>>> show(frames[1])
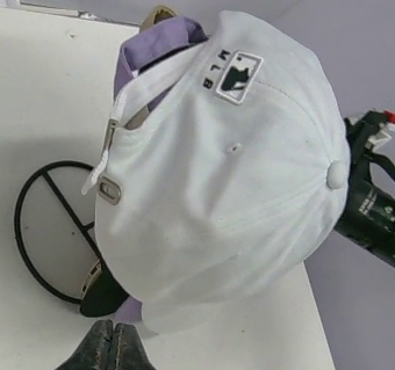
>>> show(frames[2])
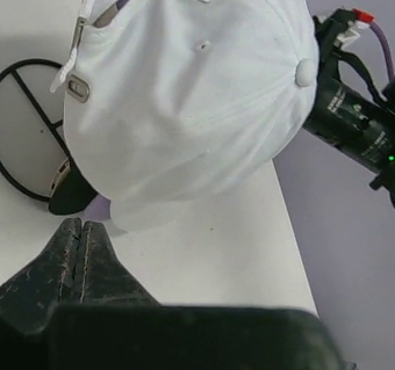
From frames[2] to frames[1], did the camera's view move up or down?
Up.
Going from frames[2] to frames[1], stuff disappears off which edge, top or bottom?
Bottom.
